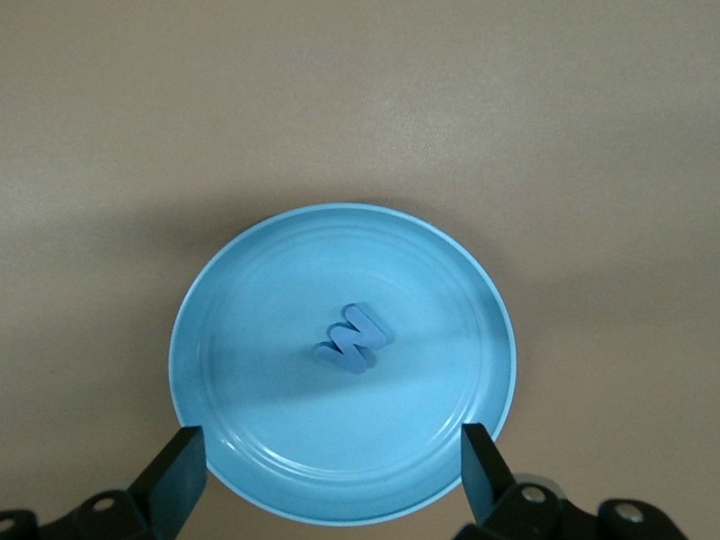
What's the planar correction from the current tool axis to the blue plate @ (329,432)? left 0.009 m, down 0.055 m
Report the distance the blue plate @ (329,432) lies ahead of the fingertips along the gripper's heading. 0.106 m
